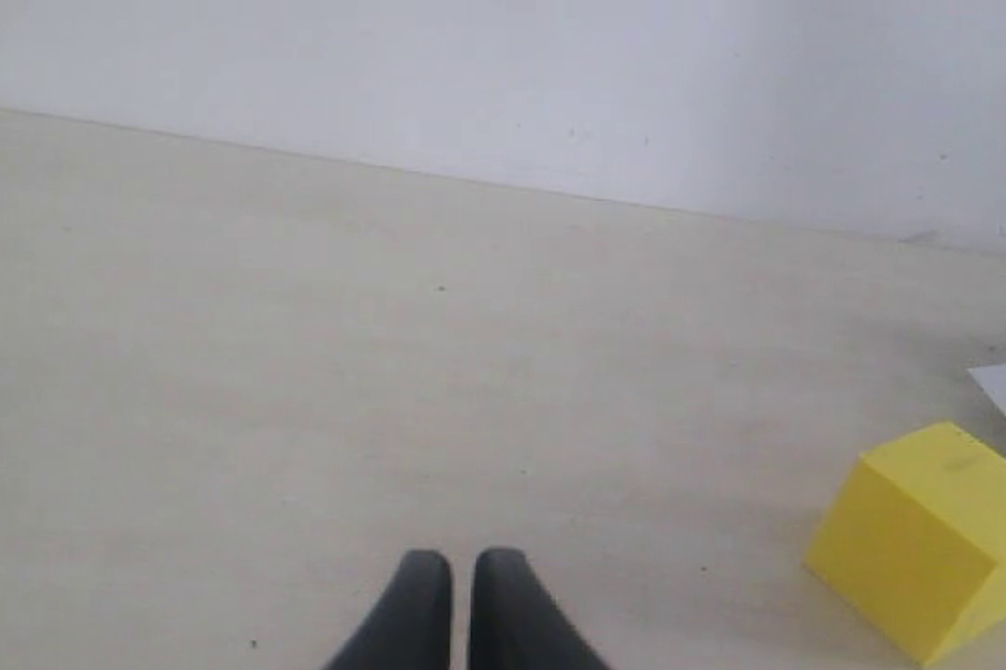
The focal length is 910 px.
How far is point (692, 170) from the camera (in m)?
0.664
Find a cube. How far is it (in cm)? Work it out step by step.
Position in the image: (938, 540)
Edges: (872, 625), (996, 453)
Apparent span = sqrt((996 - 872)**2 + (625 - 453)**2) = 212 px
Physical span ~ 8.3 cm
Distance = focal length * physical span / apparent span = 910 * 8.3 / 212 = 35.6 cm
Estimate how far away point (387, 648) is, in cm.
8.8
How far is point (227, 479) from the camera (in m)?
0.382
